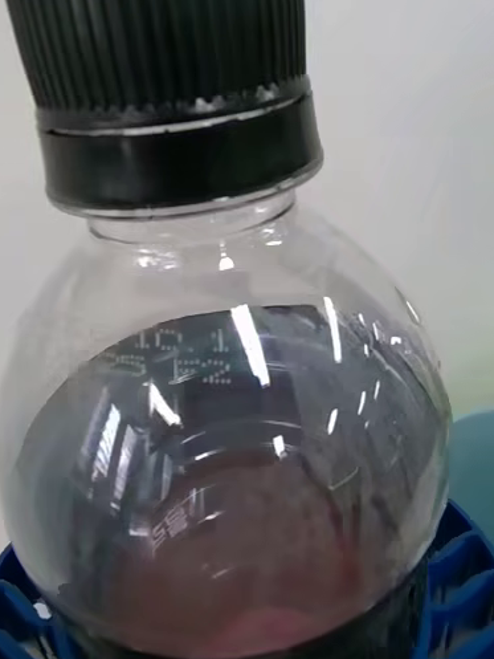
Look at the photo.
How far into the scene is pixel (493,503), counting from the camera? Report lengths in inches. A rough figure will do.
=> 14 inches.
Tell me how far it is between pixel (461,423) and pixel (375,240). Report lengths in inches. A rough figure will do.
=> 5 inches.
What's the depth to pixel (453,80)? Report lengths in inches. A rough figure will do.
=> 11 inches.
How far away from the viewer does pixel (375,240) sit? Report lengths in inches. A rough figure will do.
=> 12 inches.
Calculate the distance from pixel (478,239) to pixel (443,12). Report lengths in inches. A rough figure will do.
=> 5 inches.
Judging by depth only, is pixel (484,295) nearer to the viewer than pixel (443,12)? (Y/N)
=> N.
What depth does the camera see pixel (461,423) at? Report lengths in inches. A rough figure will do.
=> 13 inches.
